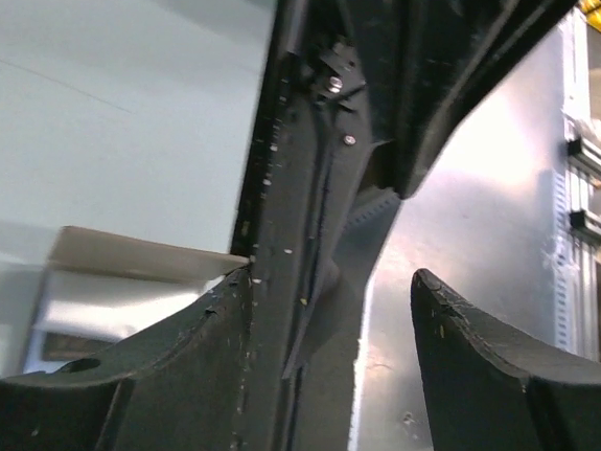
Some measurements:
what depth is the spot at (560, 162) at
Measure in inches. around 26.4 in
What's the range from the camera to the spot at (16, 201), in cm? around 29.4 cm
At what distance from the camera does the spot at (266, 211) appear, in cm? around 38.6 cm
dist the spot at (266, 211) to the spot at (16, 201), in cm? around 17.5 cm
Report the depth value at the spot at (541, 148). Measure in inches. around 25.5 in
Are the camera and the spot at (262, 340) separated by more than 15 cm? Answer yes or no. yes
